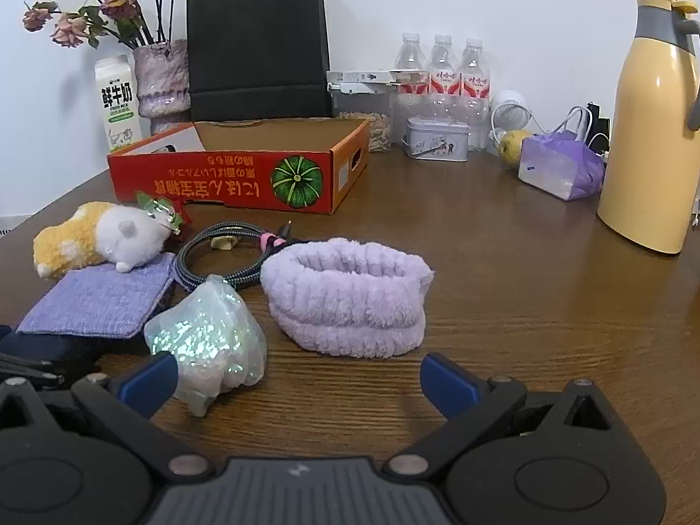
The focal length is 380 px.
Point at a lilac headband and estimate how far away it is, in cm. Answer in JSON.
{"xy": [345, 291], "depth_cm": 19.7}
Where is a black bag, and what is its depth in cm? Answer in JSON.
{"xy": [257, 50], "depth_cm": 57.2}
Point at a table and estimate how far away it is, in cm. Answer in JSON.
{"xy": [501, 286], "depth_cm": 27.2}
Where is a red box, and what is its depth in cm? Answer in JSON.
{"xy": [219, 186], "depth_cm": 43.1}
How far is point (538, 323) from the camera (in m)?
0.230
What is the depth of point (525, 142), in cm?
46.1
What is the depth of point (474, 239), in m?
0.345
